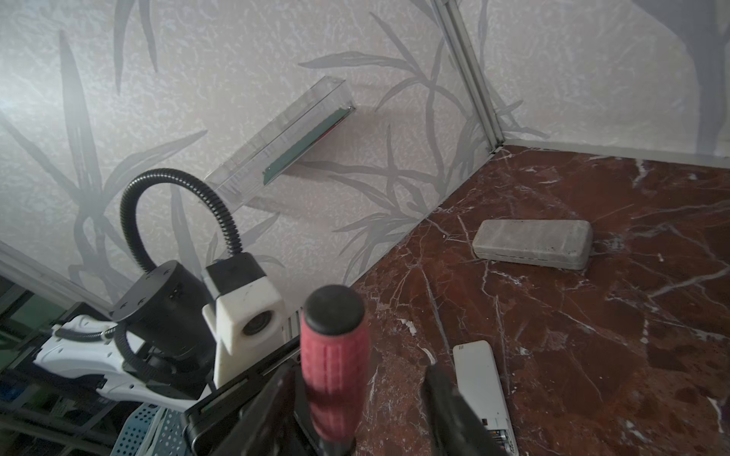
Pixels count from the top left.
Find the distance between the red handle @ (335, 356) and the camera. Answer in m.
It's 0.074 metres away.
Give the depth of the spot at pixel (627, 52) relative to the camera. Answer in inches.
Estimated at 15.6 inches.
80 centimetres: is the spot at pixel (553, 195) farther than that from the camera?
Nope
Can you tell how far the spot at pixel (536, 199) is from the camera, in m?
I'd say 0.503 metres.
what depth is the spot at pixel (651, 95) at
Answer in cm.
The camera is 40.3 centimetres from the spot at pixel (651, 95).
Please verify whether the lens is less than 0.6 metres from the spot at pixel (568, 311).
Yep
